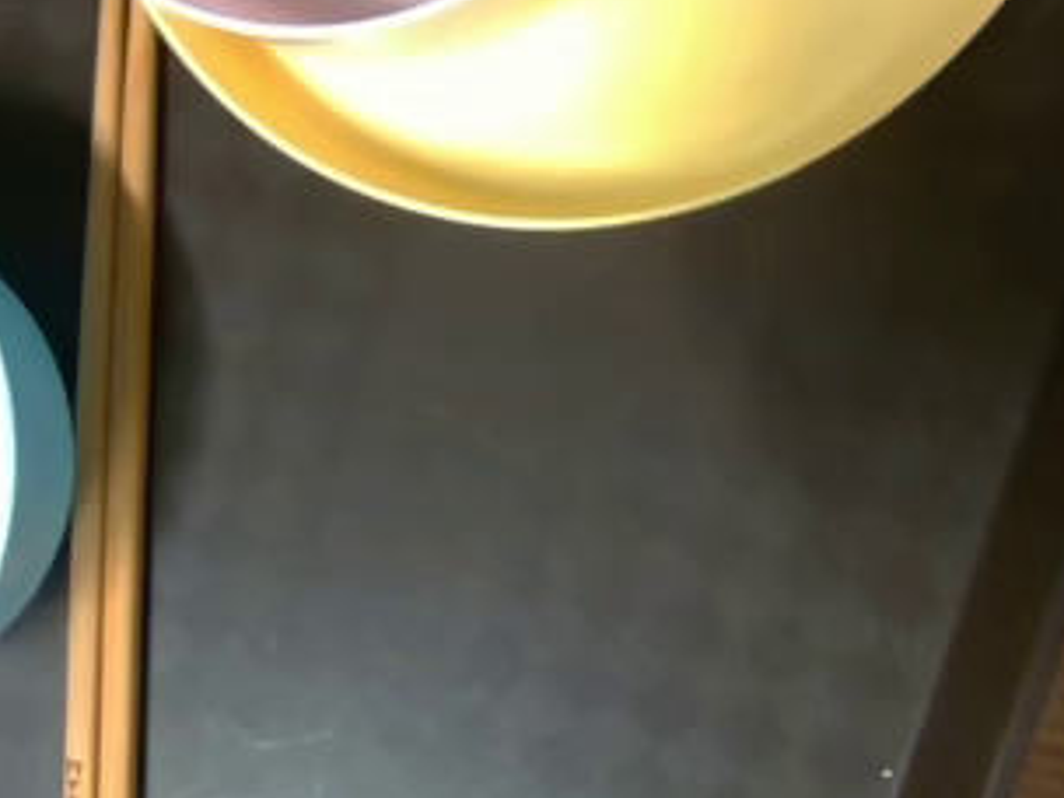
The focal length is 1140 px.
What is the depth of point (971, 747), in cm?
21.9
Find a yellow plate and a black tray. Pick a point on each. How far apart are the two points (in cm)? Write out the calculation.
Yellow plate: at (628, 96), depth ≈ 21.7 cm
Black tray: at (635, 498), depth ≈ 22.6 cm
Difference across the image ≈ 7.7 cm
Depth difference = 22.6 − 21.7 = 0.9 cm
Distance = √(difference across the image² + depth difference²) = √(7.7² + 0.9²) = 7.8 cm
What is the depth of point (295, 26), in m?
0.21
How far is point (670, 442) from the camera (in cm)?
22.4
